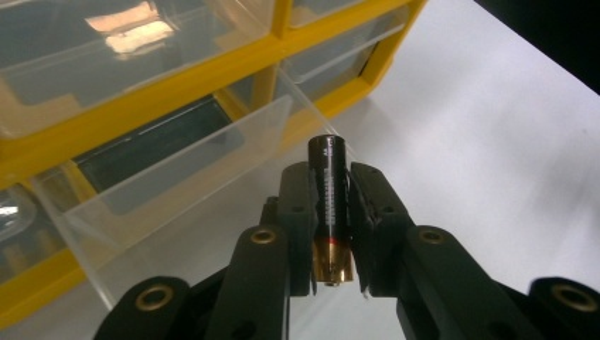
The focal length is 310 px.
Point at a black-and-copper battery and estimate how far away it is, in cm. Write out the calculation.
Location: (331, 258)
Edges: (327, 135), (333, 283)
Size in the image = sqrt((333 - 327)^2 + (283 - 135)^2) = 148 px
Real size ≈ 4.6 cm
Distance from the camera = focal length * real size / size in the image = 310 * 4.6 / 148 = 9.6 cm
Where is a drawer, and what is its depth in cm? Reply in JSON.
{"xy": [150, 40], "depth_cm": 11.3}
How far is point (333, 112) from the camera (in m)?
0.27
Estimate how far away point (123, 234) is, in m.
0.17
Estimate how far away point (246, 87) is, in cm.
20.3
